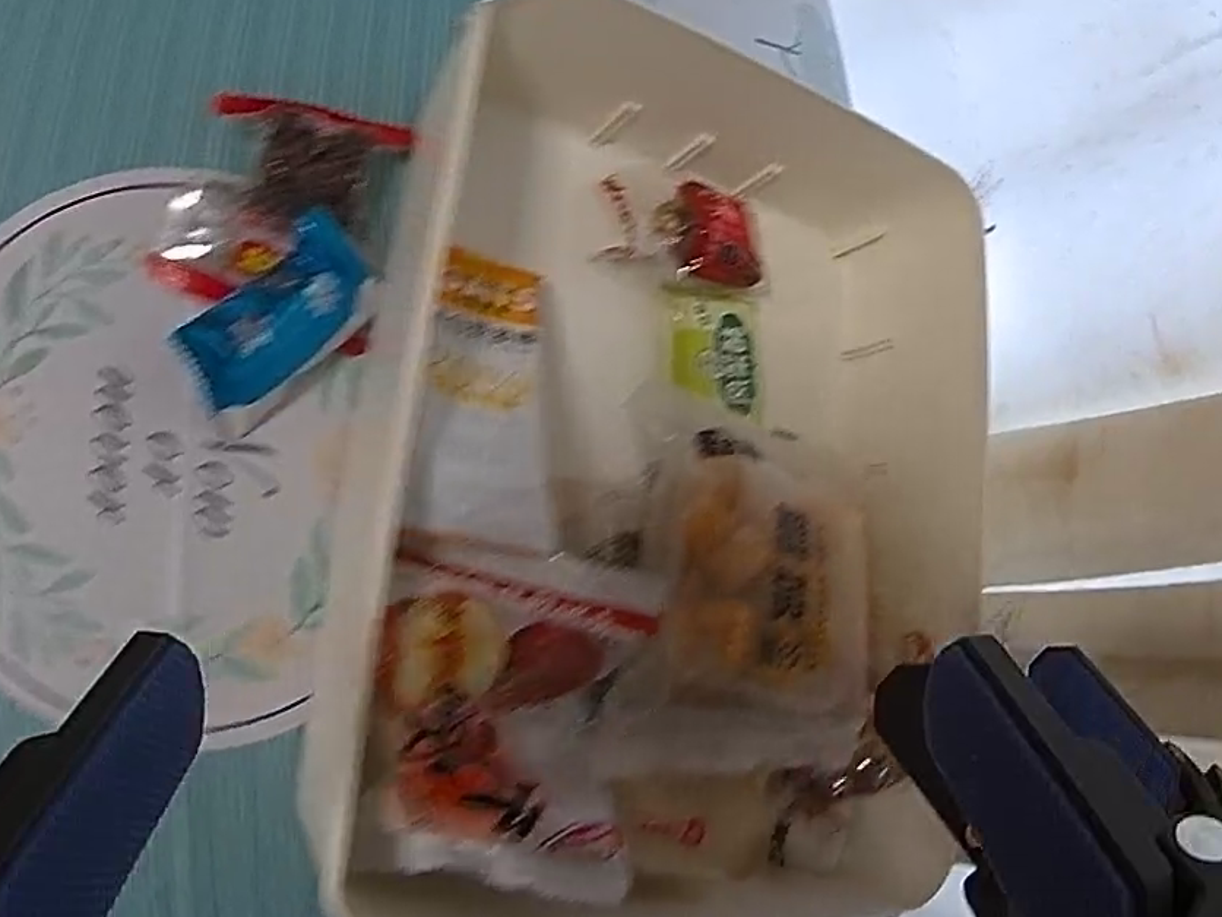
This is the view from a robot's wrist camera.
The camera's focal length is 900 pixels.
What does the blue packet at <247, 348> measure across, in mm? 37 millimetres
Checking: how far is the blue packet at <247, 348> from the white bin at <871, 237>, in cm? 30.2 centimetres
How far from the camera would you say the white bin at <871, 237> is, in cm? 42.5 centimetres
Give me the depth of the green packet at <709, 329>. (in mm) 380 millimetres
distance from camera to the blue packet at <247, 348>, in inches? 11.0 inches
